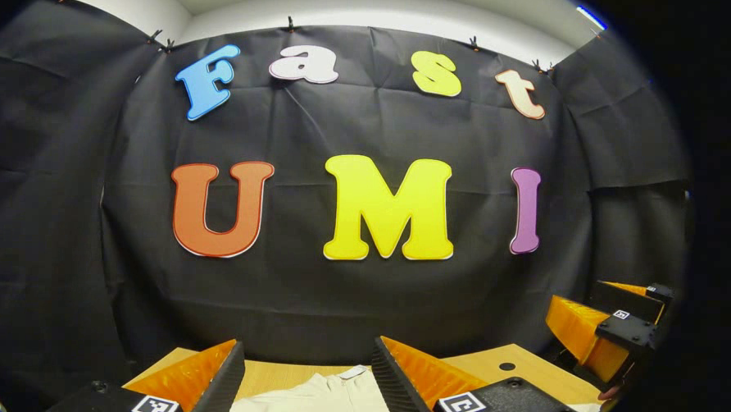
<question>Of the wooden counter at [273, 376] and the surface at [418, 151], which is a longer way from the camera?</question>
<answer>The surface at [418, 151]</answer>
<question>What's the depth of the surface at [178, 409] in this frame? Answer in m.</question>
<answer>0.042 meters</answer>
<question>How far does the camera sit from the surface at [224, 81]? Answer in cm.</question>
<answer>70.0 centimeters</answer>
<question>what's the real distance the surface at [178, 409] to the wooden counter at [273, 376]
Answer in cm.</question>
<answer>64.1 centimeters</answer>
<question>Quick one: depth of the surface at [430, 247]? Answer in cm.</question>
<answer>69.5 centimeters</answer>
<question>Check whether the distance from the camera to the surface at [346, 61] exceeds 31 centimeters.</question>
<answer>Yes</answer>
